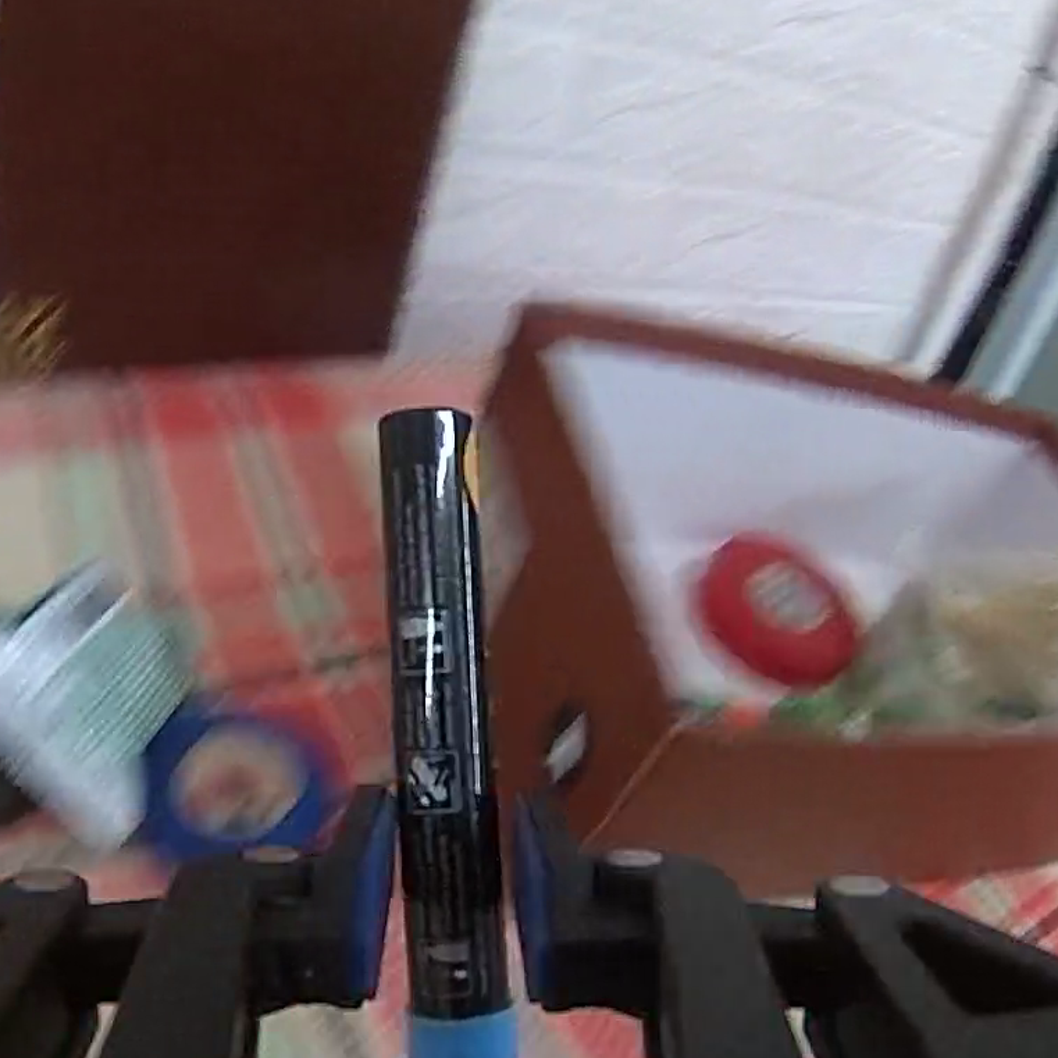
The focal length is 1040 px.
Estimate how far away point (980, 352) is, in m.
0.827
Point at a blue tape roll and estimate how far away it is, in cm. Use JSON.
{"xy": [245, 775], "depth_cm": 29.9}
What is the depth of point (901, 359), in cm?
78.8
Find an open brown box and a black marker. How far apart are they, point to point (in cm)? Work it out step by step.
Open brown box: pixel (829, 580), depth ~ 43.4 cm
Black marker: pixel (435, 649), depth ~ 14.4 cm
Gap across the image ~ 16.9 cm
Depth gap = 43.4 - 14.4 = 29.0 cm
Straight-line distance = sqrt(gap across the image**2 + depth gap**2) = sqrt(16.9**2 + 29.0**2) = 33.6 cm
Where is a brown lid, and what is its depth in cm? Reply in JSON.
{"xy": [217, 107], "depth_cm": 39.4}
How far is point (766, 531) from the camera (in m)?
0.456
